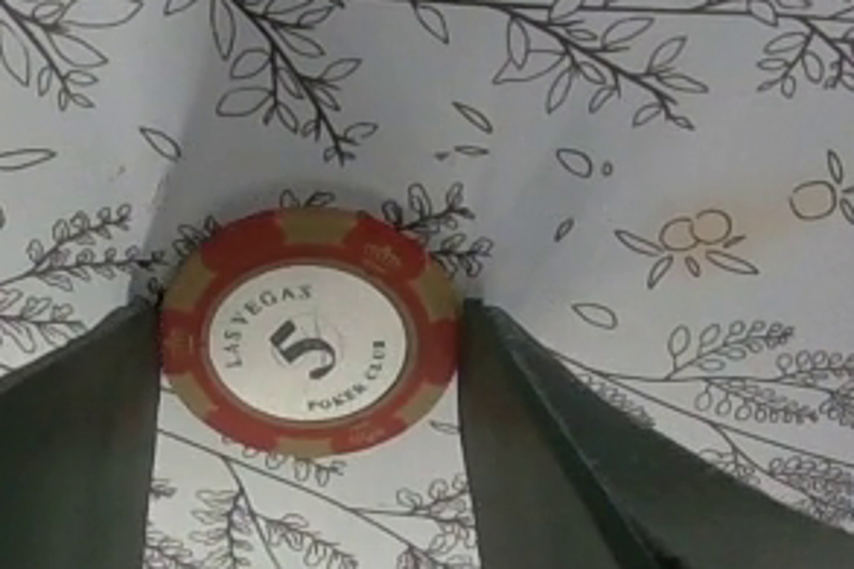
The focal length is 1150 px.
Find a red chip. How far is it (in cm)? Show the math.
Pixel: (310, 319)
Edge pixels: (161, 334), (456, 334)
Size in the image = 456 - 161 = 295 px
Real size ~ 3.8 cm
Depth = focal length * real size / size in the image = 1150 * 3.8 / 295 = 14.8 cm
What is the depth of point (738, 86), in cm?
13.3
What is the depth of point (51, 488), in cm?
10.6
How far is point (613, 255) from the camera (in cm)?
14.6
